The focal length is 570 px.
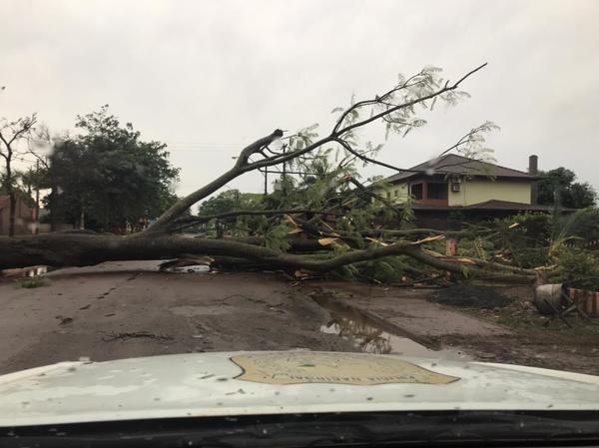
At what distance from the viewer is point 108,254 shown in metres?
15.2

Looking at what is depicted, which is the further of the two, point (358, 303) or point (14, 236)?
point (14, 236)

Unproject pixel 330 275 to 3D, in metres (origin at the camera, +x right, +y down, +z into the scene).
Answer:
(0.86, 1.42, 15.57)

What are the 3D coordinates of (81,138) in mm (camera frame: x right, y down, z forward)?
(-13168, -5183, 34250)

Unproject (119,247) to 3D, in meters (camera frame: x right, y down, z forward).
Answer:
(-4.79, 0.64, 15.09)

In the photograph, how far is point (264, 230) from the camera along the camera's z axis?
55.4 ft

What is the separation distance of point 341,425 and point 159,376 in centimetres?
110

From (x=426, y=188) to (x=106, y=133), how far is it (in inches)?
930

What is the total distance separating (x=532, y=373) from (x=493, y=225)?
13889 millimetres

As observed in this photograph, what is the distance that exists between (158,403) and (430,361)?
1.81m

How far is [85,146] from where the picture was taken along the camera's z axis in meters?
33.6

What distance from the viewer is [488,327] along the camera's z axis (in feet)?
28.1

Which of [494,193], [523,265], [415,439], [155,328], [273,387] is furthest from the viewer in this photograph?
[494,193]

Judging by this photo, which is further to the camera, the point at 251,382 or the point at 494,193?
the point at 494,193

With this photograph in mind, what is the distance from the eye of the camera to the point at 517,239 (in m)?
15.0

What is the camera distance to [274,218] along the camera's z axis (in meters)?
17.0

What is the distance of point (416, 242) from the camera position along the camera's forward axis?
12.3 metres

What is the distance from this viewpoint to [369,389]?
215cm

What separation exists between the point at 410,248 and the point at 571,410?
34.3ft

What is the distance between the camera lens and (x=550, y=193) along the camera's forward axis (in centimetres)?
5541

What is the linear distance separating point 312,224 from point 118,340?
956 centimetres

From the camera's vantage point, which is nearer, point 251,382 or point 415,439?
point 415,439

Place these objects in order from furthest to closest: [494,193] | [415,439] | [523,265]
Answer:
1. [494,193]
2. [523,265]
3. [415,439]
